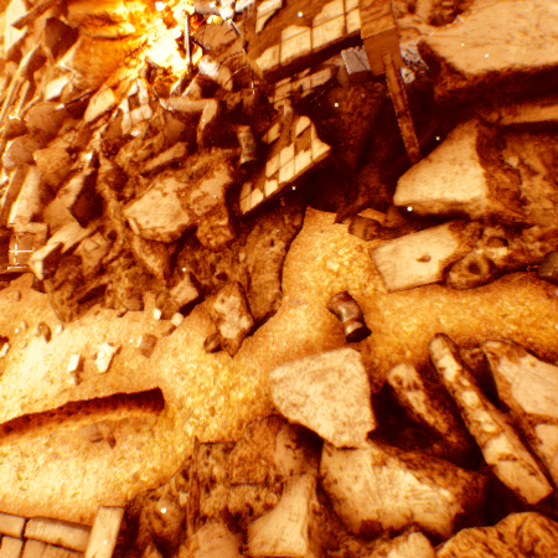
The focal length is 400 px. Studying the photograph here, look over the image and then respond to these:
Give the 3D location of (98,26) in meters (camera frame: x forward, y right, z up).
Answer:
(16.94, -8.67, 12.14)

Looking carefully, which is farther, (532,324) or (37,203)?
(37,203)

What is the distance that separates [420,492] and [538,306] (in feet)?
12.7

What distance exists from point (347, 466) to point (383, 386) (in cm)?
151

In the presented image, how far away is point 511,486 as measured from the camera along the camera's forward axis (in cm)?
582

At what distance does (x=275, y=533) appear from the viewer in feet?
21.7

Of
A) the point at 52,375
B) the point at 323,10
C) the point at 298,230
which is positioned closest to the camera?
the point at 323,10

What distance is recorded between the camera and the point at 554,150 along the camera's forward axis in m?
7.83

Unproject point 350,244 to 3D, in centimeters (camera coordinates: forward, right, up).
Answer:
(905, 154, 81)

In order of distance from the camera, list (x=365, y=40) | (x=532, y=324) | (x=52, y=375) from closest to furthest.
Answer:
(x=365, y=40) → (x=532, y=324) → (x=52, y=375)

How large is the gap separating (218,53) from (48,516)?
1394cm

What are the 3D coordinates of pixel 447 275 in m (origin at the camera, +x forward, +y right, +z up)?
(7.88, 3.08, 0.12)

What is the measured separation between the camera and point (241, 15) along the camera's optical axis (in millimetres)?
7669

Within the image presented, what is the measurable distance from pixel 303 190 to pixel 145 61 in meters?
11.1

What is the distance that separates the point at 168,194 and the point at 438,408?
7.81 meters

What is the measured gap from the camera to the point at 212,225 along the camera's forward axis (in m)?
9.76

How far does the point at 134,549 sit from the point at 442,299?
24.5 ft

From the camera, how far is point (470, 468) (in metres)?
6.23

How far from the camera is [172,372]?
944 cm

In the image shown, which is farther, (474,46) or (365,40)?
(474,46)

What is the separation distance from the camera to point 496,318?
754cm

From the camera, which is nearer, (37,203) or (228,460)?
(228,460)

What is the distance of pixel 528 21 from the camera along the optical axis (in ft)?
24.8
